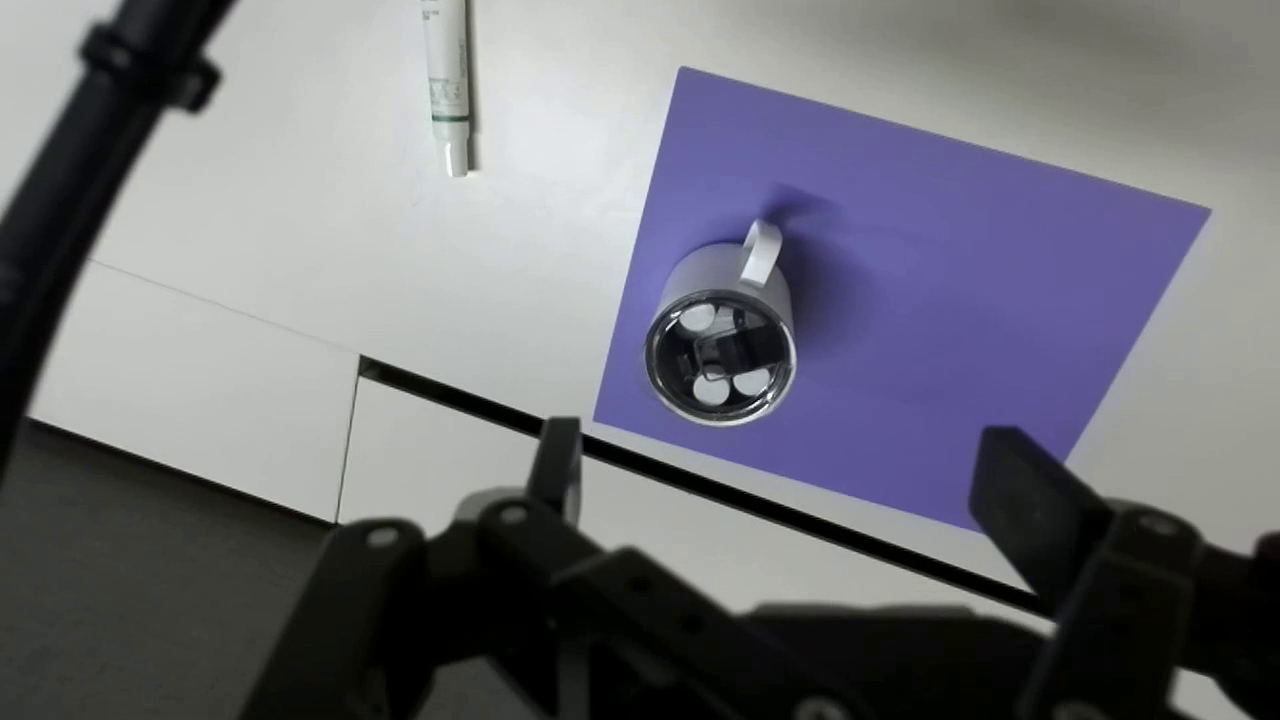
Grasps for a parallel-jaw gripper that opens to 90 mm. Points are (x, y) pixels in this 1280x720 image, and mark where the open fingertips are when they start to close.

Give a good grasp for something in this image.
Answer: [[644, 311], [798, 302]]

